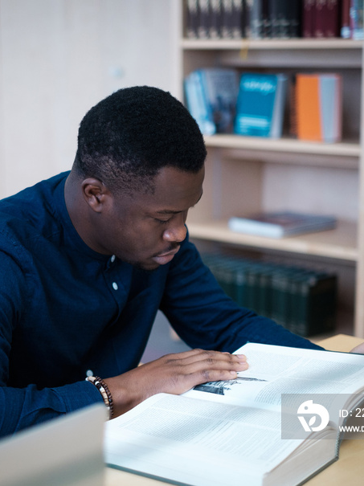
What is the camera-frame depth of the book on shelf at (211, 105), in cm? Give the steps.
Opposite edges: (212, 68), (211, 134)
Actual span parallel to the image plane ~ 28.8 cm
Span in pixels = sqrt((212 - 211)**2 + (134 - 68)**2) = 66 px
Focal length ~ 700 px
Depth = focal length * actual span / span in pixels = 700 * 28.8 / 66 = 305.5 cm
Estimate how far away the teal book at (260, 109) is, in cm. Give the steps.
Opposite edges: (260, 73), (260, 137)
Actual span parallel to the image plane ~ 26.8 cm
Span in pixels = 137 - 73 = 64 px
Depth = focal length * actual span / span in pixels = 700 * 26.8 / 64 = 293.1 cm
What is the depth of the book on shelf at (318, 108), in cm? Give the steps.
Opposite edges: (318, 74), (318, 141)
Actual span parallel to the image plane ~ 26.9 cm
Span in pixels = 141 - 74 = 67 px
Depth = focal length * actual span / span in pixels = 700 * 26.9 / 67 = 281.0 cm
